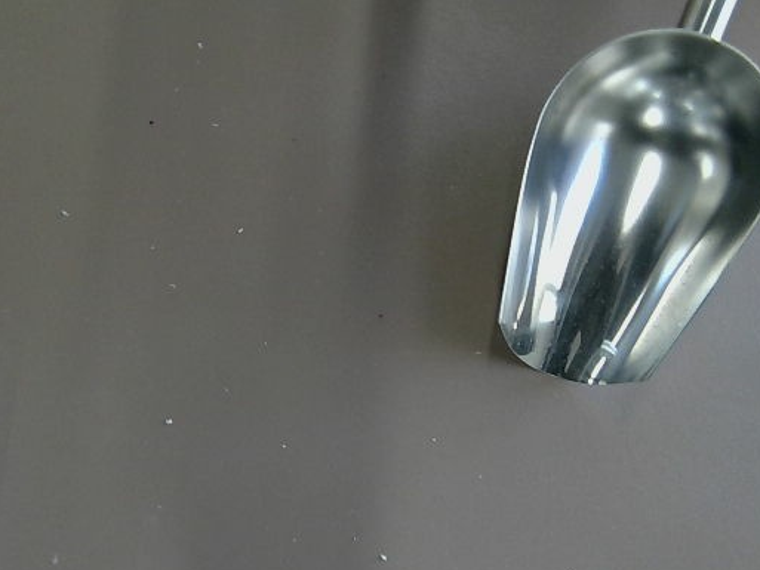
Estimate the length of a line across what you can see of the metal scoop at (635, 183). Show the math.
Physical span ≈ 14.6 cm
Endpoints: (520, 357), (727, 46)
Span in pixels = √((727 - 520)² + (357 - 46)²) = 374 px
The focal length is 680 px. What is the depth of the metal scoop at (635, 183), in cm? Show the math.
Distance from the camera = focal length × physical span / span in pixels = 680 × 14.6 / 374 = 26.5 cm
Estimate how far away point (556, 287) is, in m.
0.293
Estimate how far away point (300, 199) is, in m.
0.321
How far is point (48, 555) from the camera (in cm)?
32.1
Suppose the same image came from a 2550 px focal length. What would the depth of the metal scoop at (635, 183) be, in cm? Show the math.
Distance from the camera = focal length × physical span / span in pixels = 2550 × 14.6 / 374 = 99.5 cm
